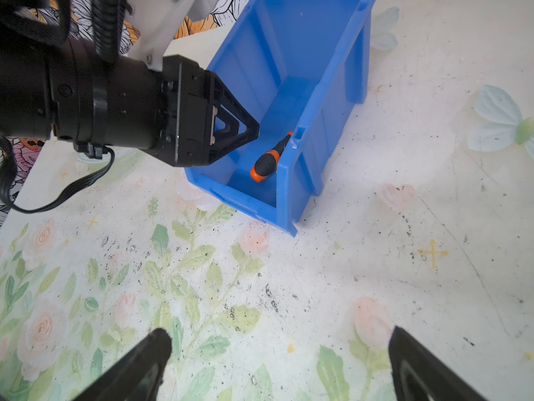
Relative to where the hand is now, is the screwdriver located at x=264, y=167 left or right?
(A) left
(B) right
(A) left
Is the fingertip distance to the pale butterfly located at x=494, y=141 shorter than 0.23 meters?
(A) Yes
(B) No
(B) No
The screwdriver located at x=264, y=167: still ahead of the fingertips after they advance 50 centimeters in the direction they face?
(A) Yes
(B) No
(B) No
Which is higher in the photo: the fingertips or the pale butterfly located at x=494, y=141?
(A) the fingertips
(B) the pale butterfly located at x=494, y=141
(B) the pale butterfly located at x=494, y=141
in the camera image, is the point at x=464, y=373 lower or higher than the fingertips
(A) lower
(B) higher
(A) lower
